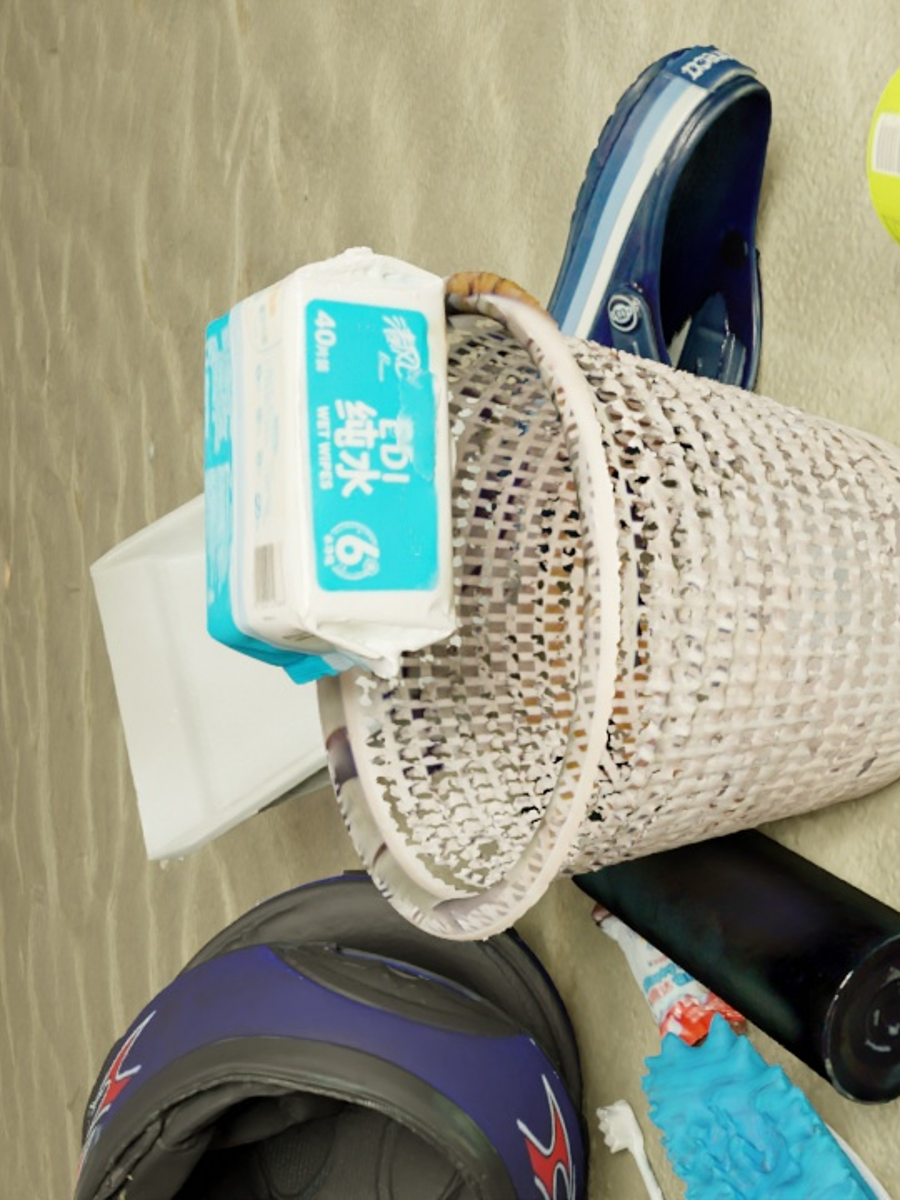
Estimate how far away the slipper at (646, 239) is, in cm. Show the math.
Edges: (692, 46), (695, 376)
Physical span across the line of sight ≈ 14.5 cm
Span in the image = sqrt((695 - 692)^2 + (376 - 46)^2) = 330 px
Focal length ≈ 1530 px
Distance = focal length * physical span / span in the image = 1530 * 14.5 / 330 = 67.2 cm
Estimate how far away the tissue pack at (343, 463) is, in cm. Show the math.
Edges: (324, 259), (335, 673)
Physical span across the line of sight ≈ 13.8 cm
Span in the image = sqrt((335 - 324)^2 + (673 - 259)^2) = 414 px
Distance = focal length * physical span / span in the image = 1530 * 13.8 / 414 = 51.0 cm
